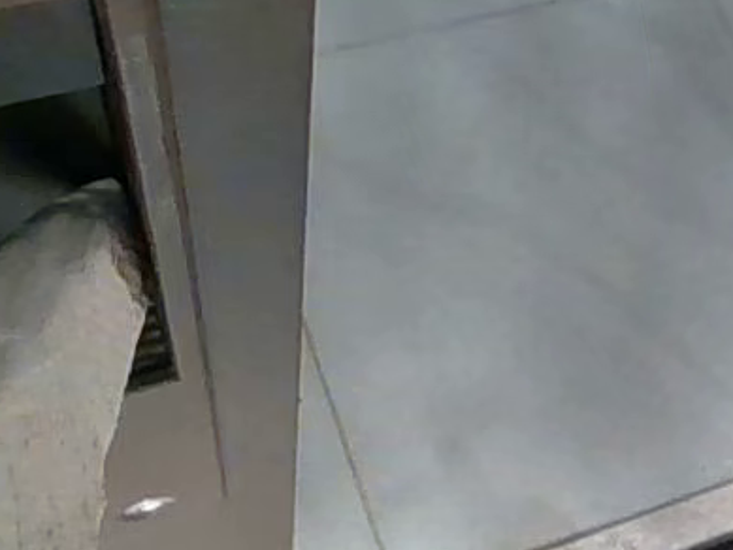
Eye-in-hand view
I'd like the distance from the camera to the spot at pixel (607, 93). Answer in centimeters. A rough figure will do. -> about 143cm
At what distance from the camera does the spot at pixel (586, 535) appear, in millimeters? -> about 1248mm
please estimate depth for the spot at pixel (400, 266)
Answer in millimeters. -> about 1345mm
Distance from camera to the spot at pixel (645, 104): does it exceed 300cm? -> no
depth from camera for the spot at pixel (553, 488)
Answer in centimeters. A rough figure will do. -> about 127cm
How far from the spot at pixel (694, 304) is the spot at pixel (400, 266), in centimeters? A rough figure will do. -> about 33cm
